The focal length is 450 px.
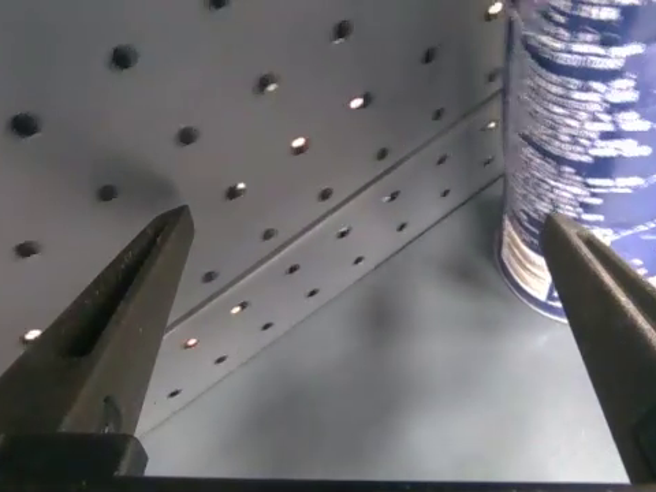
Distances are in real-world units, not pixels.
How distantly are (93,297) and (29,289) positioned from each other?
0.05 metres

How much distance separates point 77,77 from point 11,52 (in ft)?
0.04

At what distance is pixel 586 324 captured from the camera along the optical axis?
0.328ft

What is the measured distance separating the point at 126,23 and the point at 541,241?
11.6 cm

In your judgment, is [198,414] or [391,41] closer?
[391,41]

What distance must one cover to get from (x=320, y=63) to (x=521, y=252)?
0.329 ft

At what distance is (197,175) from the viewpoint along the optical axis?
0.427ft

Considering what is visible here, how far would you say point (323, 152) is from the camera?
14.9 centimetres

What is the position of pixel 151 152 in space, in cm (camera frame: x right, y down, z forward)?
(-4.7, -2.5, 11.8)

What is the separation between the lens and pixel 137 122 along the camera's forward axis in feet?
0.37

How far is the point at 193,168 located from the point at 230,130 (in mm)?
15

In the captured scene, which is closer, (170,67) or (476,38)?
(170,67)

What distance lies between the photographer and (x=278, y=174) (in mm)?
146

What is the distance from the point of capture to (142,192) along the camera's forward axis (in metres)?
0.12

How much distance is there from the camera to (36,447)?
0.205 ft

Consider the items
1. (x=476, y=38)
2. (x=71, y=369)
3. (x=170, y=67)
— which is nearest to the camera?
(x=71, y=369)

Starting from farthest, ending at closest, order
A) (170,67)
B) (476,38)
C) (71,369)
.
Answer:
(476,38), (170,67), (71,369)

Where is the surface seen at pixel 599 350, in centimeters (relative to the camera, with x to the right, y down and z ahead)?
(5.9, 2.3, 9.5)

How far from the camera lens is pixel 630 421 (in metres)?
0.09

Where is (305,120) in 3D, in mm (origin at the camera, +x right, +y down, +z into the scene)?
(-7, -38, 137)

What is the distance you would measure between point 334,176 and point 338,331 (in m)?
0.07

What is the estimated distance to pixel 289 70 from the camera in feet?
0.41

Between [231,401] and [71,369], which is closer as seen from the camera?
[71,369]
